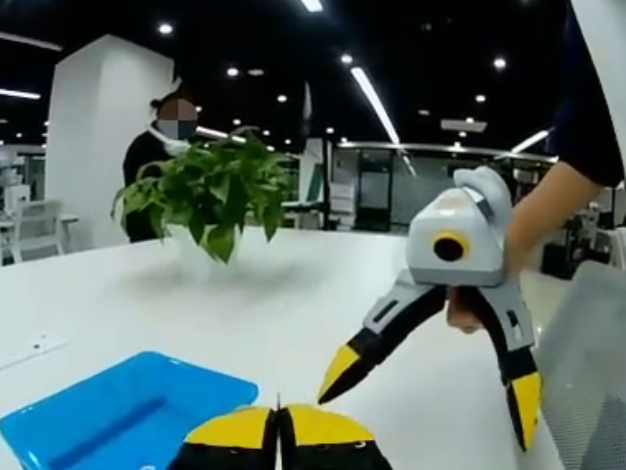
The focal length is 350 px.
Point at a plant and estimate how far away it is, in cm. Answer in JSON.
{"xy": [226, 182], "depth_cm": 63.1}
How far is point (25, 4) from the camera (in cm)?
195.8
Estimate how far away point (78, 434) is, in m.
0.211
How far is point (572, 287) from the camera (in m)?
0.315
